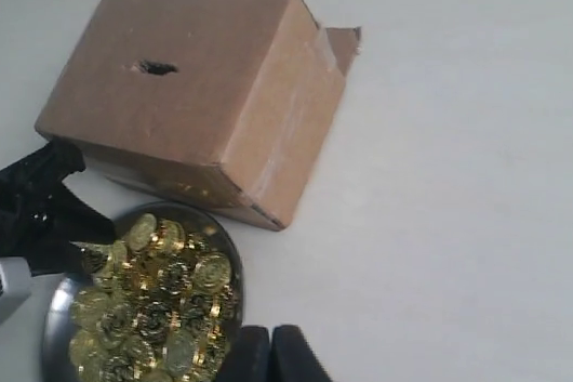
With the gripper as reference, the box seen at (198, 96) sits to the left.
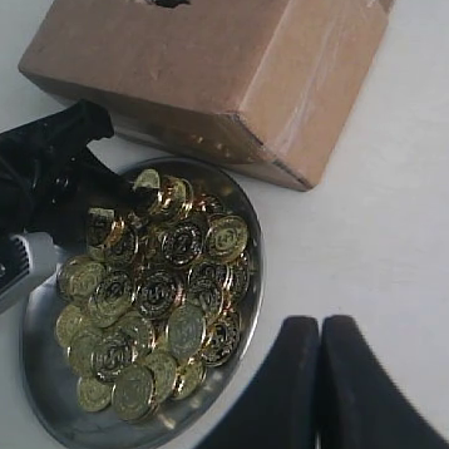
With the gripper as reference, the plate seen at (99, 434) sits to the left.
